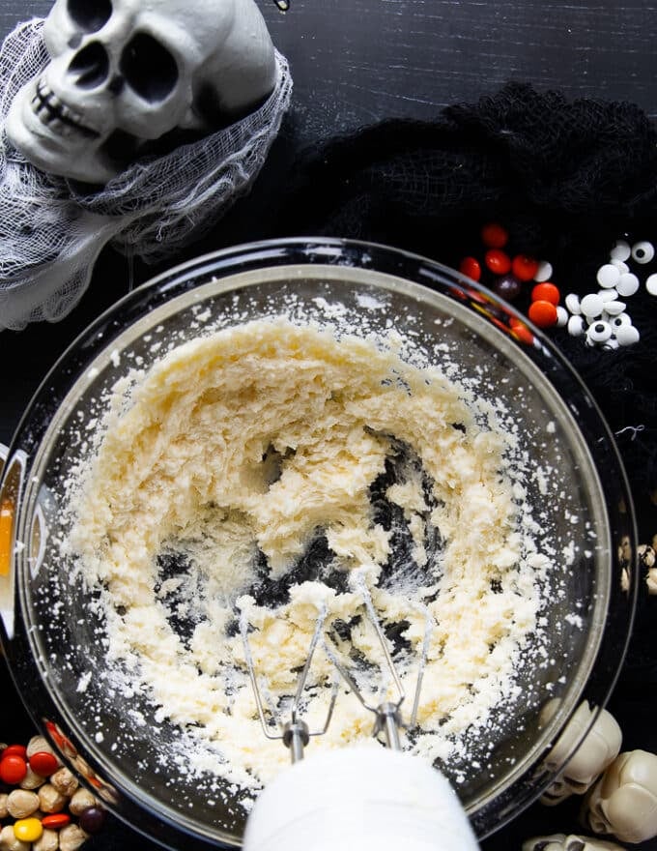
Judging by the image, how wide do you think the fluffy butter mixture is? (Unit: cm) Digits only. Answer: 20.1
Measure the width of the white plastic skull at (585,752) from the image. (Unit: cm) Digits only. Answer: 3.3
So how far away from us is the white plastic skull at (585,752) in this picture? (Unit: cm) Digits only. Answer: 54.9
